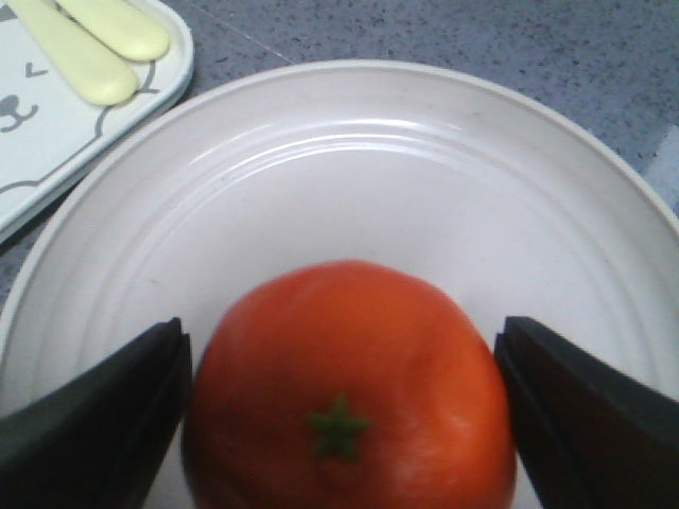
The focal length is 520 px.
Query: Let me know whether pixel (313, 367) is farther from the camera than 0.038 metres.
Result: Yes
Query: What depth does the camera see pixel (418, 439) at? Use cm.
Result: 8.1 centimetres
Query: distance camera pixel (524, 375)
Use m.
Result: 0.099 metres
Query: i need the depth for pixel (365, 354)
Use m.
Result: 0.087 metres
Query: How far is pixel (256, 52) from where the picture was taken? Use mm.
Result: 221 millimetres
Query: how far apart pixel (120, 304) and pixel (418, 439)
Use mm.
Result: 113 millimetres
